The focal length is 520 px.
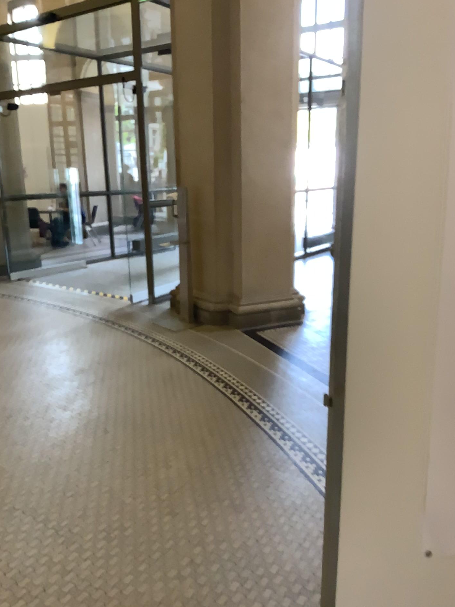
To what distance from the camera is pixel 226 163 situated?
190 inches

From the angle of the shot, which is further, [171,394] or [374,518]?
[171,394]

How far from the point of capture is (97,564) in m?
2.07

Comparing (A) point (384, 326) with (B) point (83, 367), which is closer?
(A) point (384, 326)

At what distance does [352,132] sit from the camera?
94 cm

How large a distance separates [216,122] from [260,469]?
325 cm

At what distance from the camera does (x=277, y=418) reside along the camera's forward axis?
3253 millimetres

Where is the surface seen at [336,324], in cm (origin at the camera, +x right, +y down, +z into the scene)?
(21, 4, 102)

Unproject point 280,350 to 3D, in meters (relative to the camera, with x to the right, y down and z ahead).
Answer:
(0.45, 0.40, 4.45)

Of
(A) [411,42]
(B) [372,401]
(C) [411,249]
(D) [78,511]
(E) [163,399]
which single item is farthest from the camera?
(E) [163,399]

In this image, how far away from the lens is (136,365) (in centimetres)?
418

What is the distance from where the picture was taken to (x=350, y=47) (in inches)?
35.5

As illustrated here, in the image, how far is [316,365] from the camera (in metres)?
4.08

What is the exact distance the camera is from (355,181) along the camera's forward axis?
0.97 metres

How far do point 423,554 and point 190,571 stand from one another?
1.10m

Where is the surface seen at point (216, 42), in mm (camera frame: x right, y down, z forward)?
(-92, -2304, 4619)

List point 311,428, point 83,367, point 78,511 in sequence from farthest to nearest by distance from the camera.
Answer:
1. point 83,367
2. point 311,428
3. point 78,511

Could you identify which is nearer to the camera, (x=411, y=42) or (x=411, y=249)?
(x=411, y=42)

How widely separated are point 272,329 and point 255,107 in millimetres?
2071

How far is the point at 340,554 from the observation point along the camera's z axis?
1159 mm

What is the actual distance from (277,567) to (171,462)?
2.97 ft

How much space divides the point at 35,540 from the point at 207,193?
3.50 metres

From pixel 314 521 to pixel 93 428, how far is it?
1.46 metres
